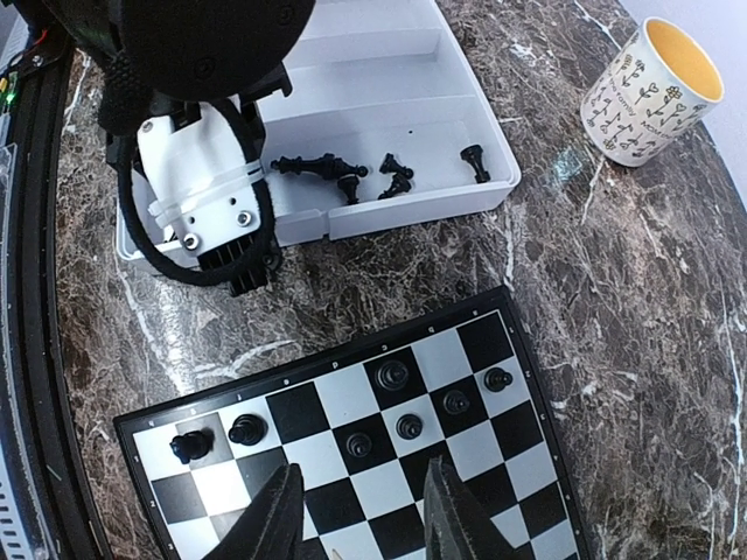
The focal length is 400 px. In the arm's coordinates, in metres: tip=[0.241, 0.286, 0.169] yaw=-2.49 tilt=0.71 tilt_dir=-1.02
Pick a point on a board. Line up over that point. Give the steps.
Board: at (320, 399)
Where the gripper would land: (344, 428)
Error right in the picture ≈ -0.014 m
Error up in the picture ≈ 0.017 m
Picture right, in the arm's axes = (cos(yaw), sin(yaw)) = (cos(-2.49), sin(-2.49)) = (-0.795, -0.606)
Picture up, in the arm's axes = (-sin(yaw), cos(yaw)) = (0.606, -0.795)
Move = error right · picture right + error up · picture up = -0.014 · (-0.795, -0.606) + 0.017 · (0.606, -0.795) = (0.021, -0.005) m
Target = tip + move = (0.241, 0.286) + (0.021, -0.005) = (0.262, 0.281) m
Distance to move = √(0.021² + (-0.005)²) = 0.022 m
Already lined up (within 0.02 m)? 0.022 ≥ 0.02, so no
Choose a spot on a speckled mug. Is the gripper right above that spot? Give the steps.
Speckled mug: at (662, 84)
Where the gripper would land: (344, 428)
Error right in the picture ≈ 0.224 m
Error up in the picture ≈ 0.218 m
Picture right, in the arm's axes = (cos(yaw), sin(yaw)) = (cos(-2.49), sin(-2.49)) = (-0.795, -0.606)
Picture up, in the arm's axes = (-sin(yaw), cos(yaw)) = (0.606, -0.795)
Move = error right · picture right + error up · picture up = 0.224 · (-0.795, -0.606) + 0.218 · (0.606, -0.795) = (-0.046, -0.309) m
Target = tip + move = (0.241, 0.286) + (-0.046, -0.309) = (0.195, -0.023) m
Distance to move = √((-0.046)² + (-0.309)²) = 0.312 m
Lined up (within 0.02 m)? 0.312 ≥ 0.02, so no
